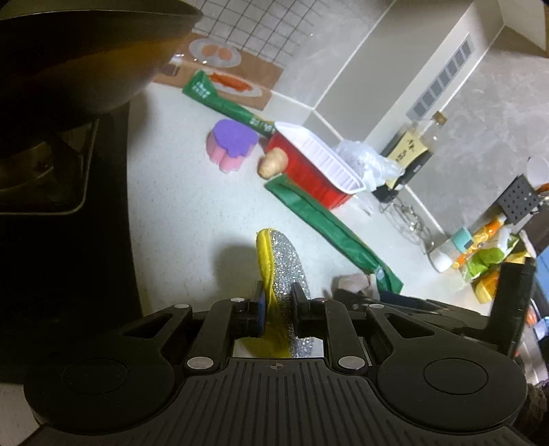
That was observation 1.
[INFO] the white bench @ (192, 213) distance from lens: 9.7 inches
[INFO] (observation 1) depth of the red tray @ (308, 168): 14.5 inches
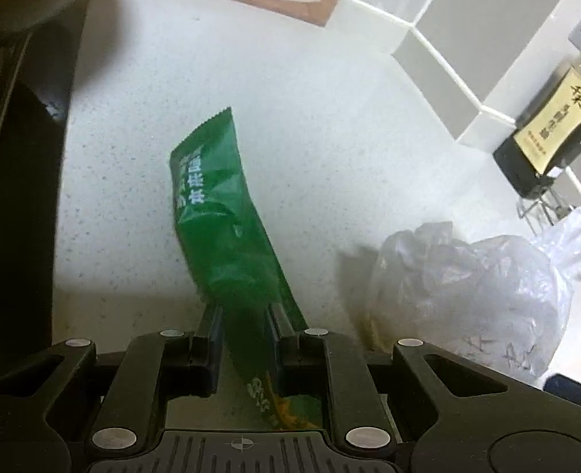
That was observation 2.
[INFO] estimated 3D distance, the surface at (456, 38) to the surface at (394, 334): 19.2 inches
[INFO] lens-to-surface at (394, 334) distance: 8.7 inches
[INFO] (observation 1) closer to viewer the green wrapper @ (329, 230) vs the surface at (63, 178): the surface at (63, 178)
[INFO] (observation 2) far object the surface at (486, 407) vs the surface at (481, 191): the surface at (481, 191)
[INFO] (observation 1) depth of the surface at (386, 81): 18.8 inches
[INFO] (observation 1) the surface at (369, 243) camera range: 16.1 inches
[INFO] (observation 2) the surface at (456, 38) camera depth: 20.9 inches
